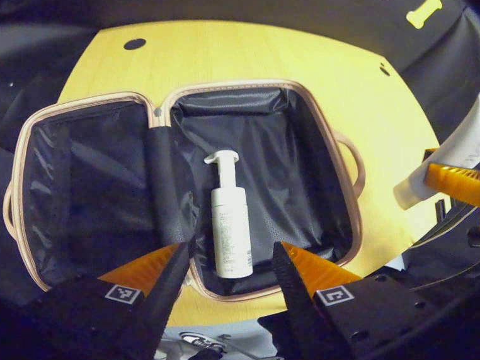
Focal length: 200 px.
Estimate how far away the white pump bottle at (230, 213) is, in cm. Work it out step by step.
Physical size ≈ 4.5 cm
Edge pixels: (212, 216), (248, 212)
Apparent size = sqrt((248 - 212)^2 + (216 - 212)^2) = 36 px
Depth = focal length * physical size / apparent size = 200 * 4.5 / 36 = 25.0 cm
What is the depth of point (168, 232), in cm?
19.5
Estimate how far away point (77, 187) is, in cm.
20.6
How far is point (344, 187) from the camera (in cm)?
25.3
